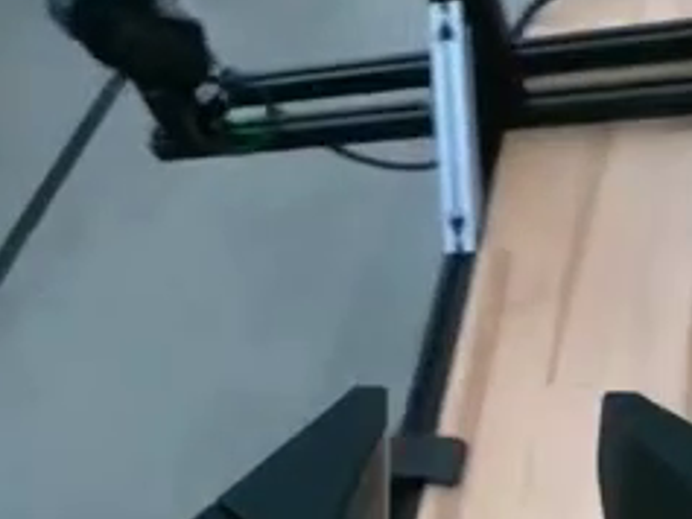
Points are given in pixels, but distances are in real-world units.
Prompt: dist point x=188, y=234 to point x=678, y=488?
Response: 1.95 m

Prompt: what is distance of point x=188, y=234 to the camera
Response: 2.00 m

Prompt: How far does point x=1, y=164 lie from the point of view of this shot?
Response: 2.43 m

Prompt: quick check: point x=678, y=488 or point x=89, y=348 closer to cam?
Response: point x=678, y=488

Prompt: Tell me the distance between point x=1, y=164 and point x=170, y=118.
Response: 1.86 m

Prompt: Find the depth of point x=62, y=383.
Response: 1.82 m

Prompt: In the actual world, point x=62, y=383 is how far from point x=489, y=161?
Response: 1.38 m

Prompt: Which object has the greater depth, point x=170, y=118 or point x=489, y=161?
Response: point x=170, y=118

